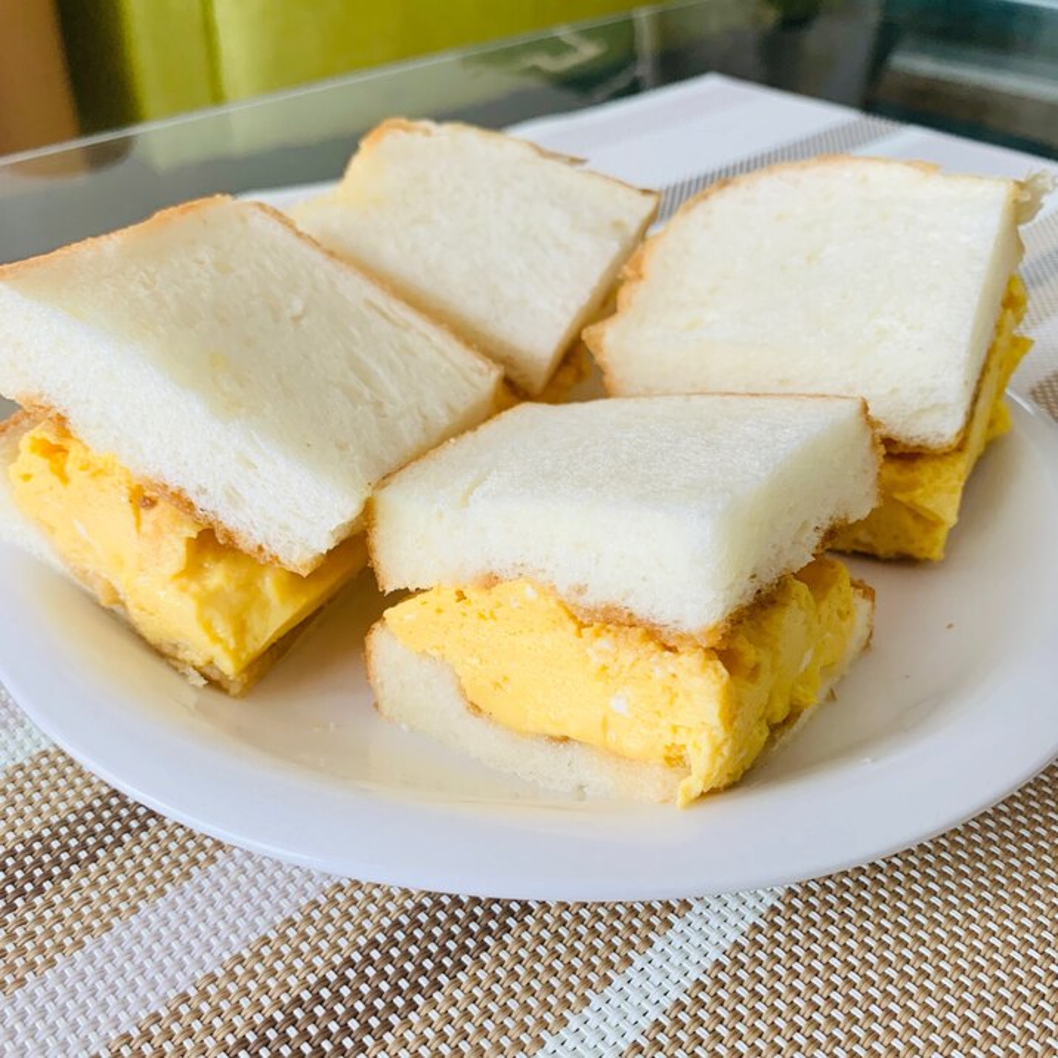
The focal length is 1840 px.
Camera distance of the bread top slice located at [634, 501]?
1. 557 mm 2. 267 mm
2. 267 mm
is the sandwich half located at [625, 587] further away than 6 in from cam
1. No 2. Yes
2. Yes
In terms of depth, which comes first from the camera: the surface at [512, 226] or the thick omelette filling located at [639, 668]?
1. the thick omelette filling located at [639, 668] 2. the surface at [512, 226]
1. the thick omelette filling located at [639, 668]
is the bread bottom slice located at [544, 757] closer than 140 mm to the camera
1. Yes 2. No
2. No
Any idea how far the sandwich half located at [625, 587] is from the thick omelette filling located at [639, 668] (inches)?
0.5 in
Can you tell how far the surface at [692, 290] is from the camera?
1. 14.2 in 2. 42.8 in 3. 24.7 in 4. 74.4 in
1. 14.2 in
